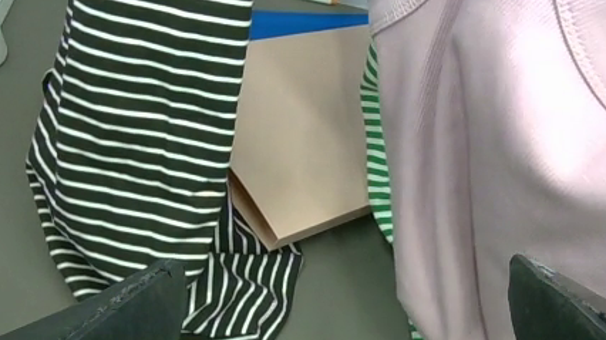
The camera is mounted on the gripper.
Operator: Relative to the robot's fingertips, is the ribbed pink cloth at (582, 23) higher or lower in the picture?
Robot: Higher.
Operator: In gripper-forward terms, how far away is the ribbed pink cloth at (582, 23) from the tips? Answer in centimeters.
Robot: Roughly 9.6 cm.
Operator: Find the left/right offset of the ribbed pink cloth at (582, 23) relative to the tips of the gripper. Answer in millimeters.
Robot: 85 mm right.
